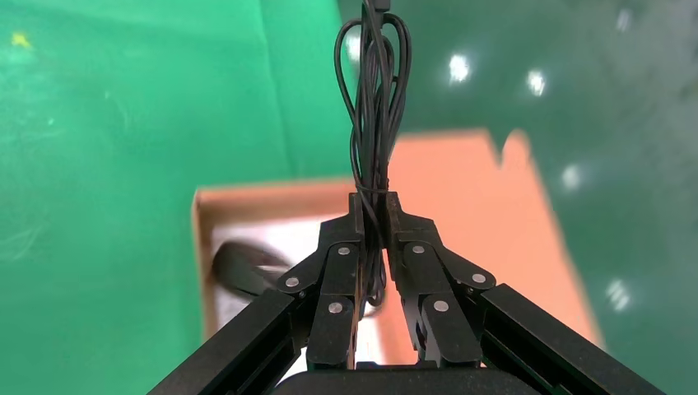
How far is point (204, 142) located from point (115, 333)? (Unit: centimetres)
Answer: ~18.0 cm
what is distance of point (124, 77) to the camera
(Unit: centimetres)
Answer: ~33.4 cm
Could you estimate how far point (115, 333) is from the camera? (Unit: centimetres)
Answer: ~26.8 cm
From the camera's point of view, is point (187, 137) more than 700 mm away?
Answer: nope
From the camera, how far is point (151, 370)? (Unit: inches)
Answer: ~10.7 in
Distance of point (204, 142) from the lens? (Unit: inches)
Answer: ~13.7 in
